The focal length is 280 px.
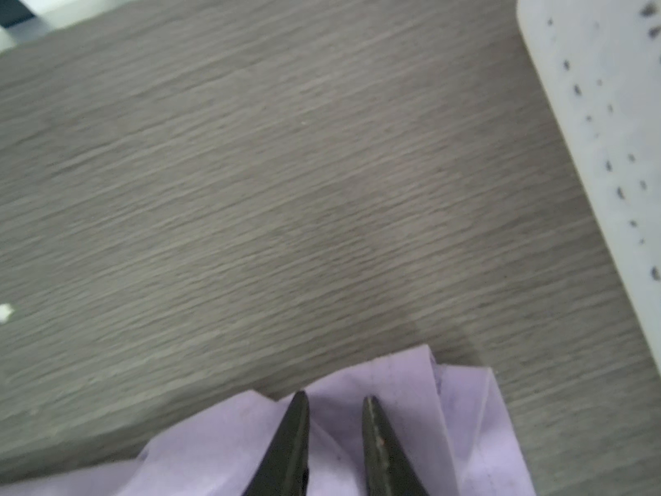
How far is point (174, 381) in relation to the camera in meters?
0.110

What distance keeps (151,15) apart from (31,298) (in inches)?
4.96

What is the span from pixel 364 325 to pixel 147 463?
9.1 cm

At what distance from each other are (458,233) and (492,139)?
3.8 centimetres

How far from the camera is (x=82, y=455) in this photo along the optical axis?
111 millimetres

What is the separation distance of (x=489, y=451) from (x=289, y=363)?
0.074 m

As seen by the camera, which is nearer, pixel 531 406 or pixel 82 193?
pixel 531 406

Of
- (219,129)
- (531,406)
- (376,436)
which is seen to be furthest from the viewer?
(219,129)

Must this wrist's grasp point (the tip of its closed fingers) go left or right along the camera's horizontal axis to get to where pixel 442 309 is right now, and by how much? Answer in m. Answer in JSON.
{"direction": "right", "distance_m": 0.041}

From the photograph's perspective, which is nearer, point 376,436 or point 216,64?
point 376,436

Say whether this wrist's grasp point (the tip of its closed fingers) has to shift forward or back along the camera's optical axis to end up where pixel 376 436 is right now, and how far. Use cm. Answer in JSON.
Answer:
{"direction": "back", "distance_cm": 1.8}

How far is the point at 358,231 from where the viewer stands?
0.110 metres

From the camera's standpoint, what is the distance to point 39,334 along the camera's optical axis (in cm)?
11.7

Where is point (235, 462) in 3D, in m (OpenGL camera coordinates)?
(-0.033, -0.071, -0.099)

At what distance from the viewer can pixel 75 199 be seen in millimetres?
122

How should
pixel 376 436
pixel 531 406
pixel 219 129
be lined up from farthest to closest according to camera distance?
1. pixel 219 129
2. pixel 531 406
3. pixel 376 436

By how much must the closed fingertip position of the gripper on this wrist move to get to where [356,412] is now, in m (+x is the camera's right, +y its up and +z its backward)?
(0.007, -0.003, -0.003)

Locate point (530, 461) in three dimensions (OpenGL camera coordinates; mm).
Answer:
(72, -72, -96)

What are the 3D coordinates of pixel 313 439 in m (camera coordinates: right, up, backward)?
(-0.005, -0.060, -0.092)

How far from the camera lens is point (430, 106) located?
112mm

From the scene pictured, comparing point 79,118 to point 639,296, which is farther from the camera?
point 79,118

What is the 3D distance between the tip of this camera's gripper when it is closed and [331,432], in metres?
0.009

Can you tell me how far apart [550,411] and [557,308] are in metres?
0.035

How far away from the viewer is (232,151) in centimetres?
11.8

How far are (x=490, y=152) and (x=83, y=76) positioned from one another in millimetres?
178

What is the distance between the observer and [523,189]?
106 mm

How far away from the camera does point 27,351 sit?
11.7 centimetres
